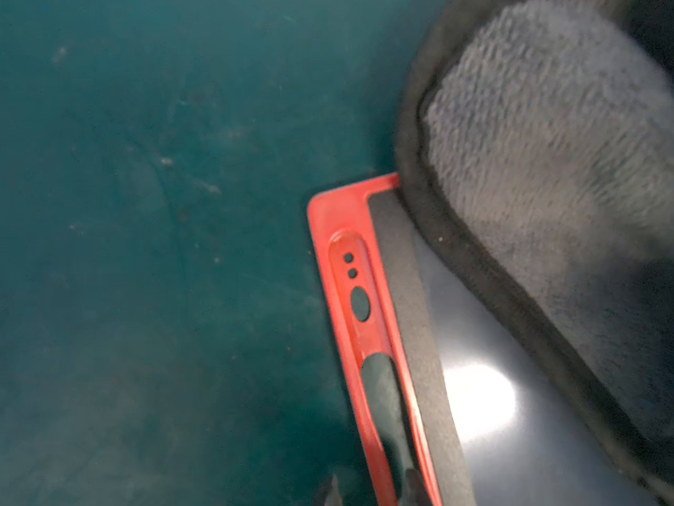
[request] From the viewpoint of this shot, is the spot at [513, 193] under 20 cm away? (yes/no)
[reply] Yes
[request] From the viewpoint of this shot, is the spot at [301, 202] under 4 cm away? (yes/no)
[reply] No
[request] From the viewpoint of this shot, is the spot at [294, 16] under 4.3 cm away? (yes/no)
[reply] No
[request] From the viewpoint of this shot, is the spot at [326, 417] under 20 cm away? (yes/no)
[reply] Yes
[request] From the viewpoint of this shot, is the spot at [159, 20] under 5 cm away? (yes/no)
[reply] No
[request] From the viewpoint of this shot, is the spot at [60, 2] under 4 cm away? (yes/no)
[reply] No
